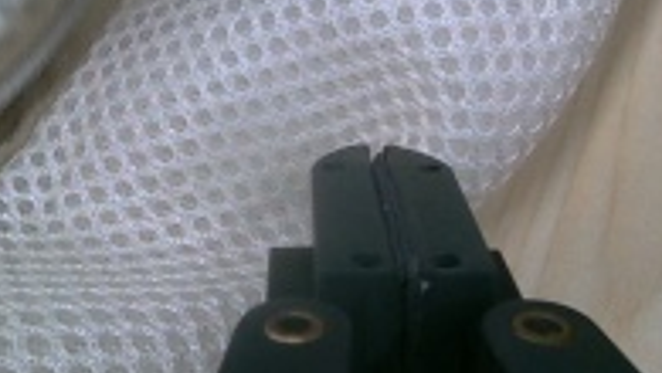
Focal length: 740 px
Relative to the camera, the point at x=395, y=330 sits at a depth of 76 mm.
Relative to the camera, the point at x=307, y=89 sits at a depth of 104 mm.
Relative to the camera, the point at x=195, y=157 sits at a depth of 99 mm.
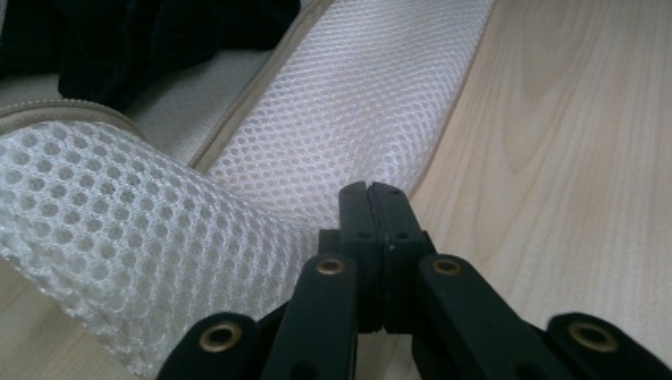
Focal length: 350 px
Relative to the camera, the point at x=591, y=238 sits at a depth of 116 mm.
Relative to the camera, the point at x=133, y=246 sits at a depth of 71 mm.
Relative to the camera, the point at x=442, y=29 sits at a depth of 163 mm.
